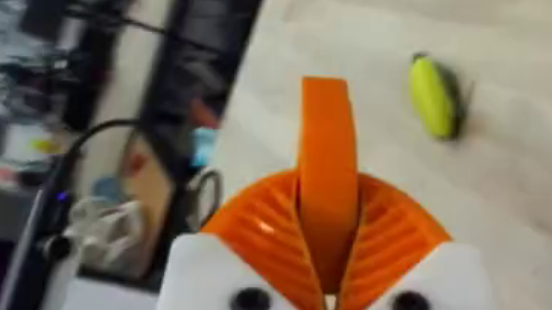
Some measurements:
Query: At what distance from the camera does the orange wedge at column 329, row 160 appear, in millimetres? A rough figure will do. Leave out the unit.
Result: 179
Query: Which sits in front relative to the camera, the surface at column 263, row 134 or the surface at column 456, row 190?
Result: surface at column 456, row 190
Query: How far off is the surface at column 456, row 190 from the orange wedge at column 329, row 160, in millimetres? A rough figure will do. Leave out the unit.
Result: 315
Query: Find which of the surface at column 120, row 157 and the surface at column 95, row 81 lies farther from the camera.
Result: surface at column 95, row 81
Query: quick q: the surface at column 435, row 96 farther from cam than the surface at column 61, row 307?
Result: Yes.
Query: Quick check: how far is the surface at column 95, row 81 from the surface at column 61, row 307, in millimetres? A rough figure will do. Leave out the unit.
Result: 2670
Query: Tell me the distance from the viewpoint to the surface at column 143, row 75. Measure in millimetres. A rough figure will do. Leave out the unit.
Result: 2164
